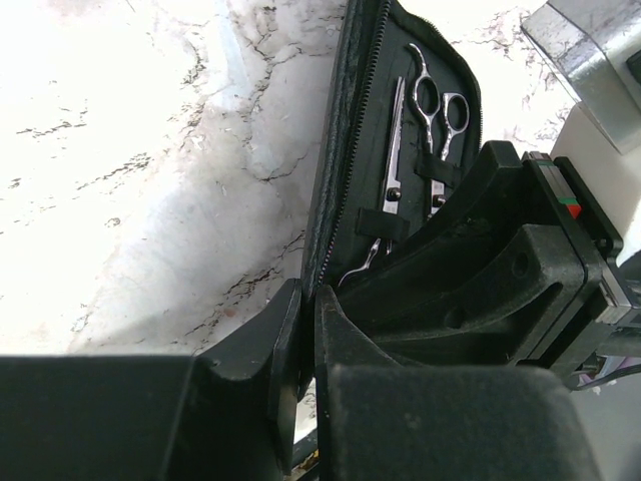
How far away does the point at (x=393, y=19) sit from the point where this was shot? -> Seen from the camera, the point at (x=393, y=19) lies at a depth of 236 mm.
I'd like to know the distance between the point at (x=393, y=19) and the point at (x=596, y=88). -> The distance from the point at (x=393, y=19) to the point at (x=596, y=88) is 165 mm.
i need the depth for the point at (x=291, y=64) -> In camera coordinates, the point at (x=291, y=64) has a depth of 205 mm.
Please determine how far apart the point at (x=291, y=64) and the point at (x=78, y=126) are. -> The distance of the point at (x=291, y=64) from the point at (x=78, y=126) is about 107 mm.
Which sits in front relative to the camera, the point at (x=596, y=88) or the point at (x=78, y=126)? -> Between the point at (x=78, y=126) and the point at (x=596, y=88), the nearer to the camera turns out to be the point at (x=596, y=88).
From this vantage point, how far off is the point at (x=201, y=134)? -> The z-distance from the camera to the point at (x=201, y=134) is 182 mm.
